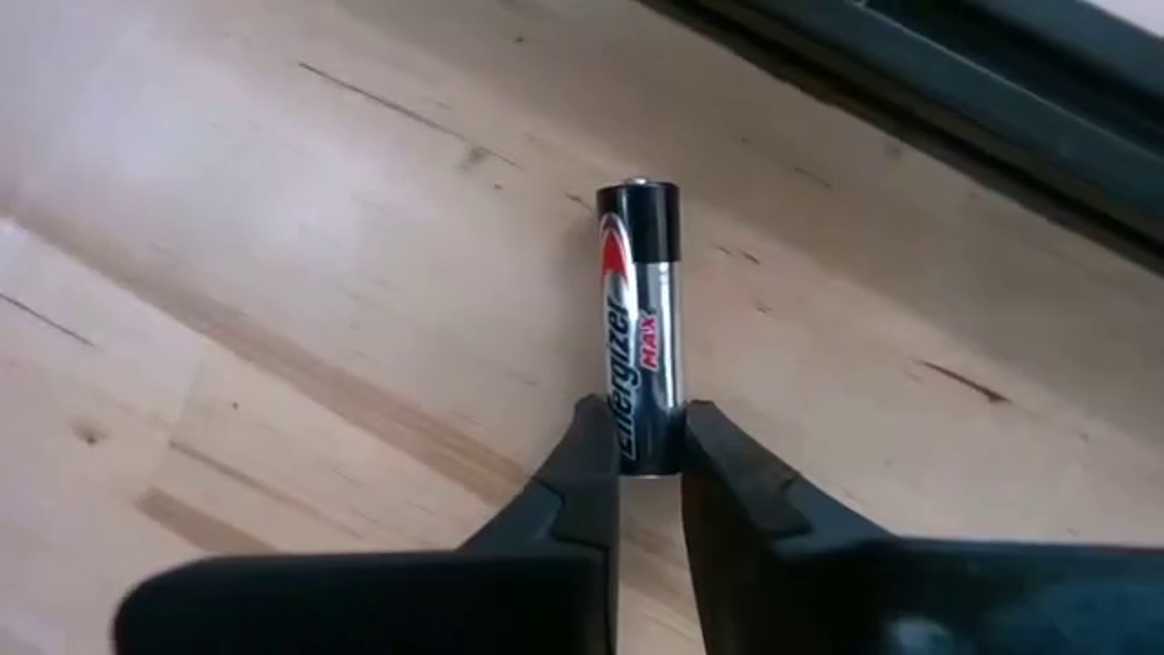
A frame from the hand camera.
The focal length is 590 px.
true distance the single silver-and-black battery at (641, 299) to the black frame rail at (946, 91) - 5.4 cm
